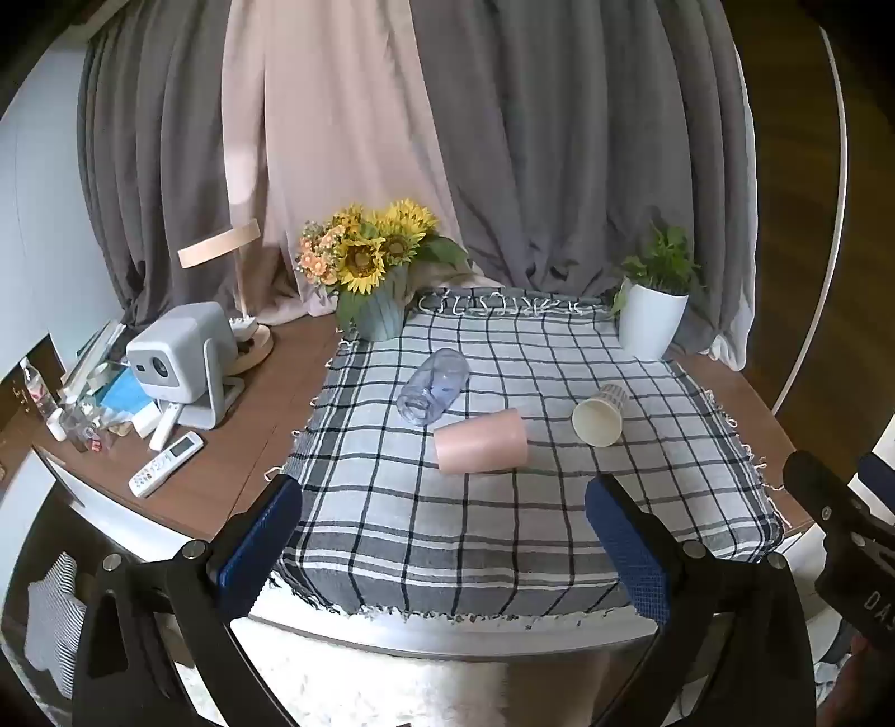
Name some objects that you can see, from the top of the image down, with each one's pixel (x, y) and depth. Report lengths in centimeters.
sunflower bouquet: [352, 255]; 52.9 cm
white potted plant: [651, 301]; 54.4 cm
gray flower vase: [380, 317]; 66.7 cm
wooden desk lamp: [246, 329]; 67.8 cm
white projector: [180, 360]; 40.7 cm
plastic bottle: [439, 381]; 55.6 cm
paper cup: [597, 420]; 44.1 cm
paper cup: [497, 441]; 39.4 cm
checkered cloth: [380, 525]; 36.8 cm

